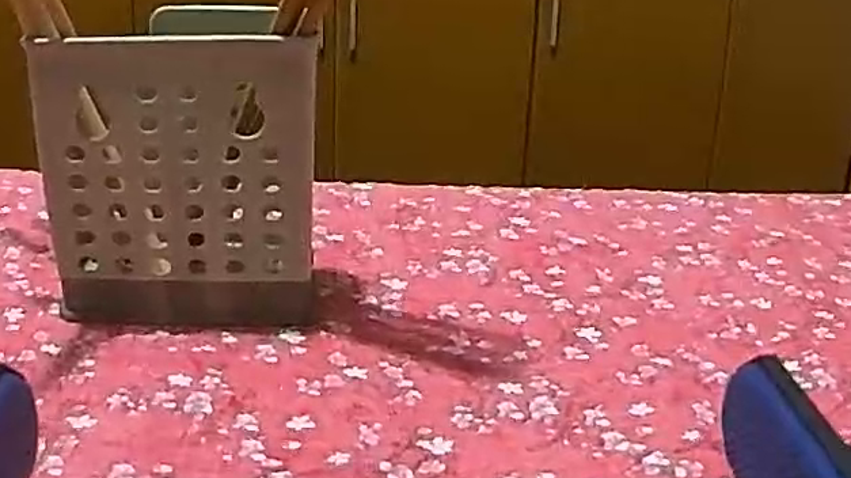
If you push the perforated beige utensil holder at (178, 219) toward the centre of the photo, on which side of it are you, left or right?
Options: right | left

left

Bucketing x into two bins where bin 0 is the right half, which does the perforated beige utensil holder at (178, 219) fall in, column 1 or column 0?
Options: column 1 | column 0

column 1

